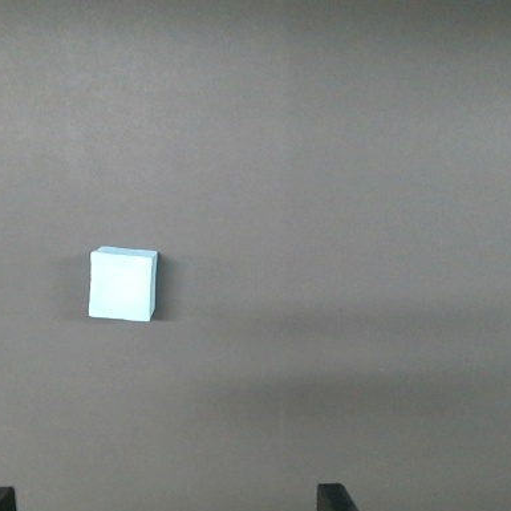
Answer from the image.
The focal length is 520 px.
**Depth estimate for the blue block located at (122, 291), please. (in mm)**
approximately 486 mm

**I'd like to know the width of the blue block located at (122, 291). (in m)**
approximately 0.060 m

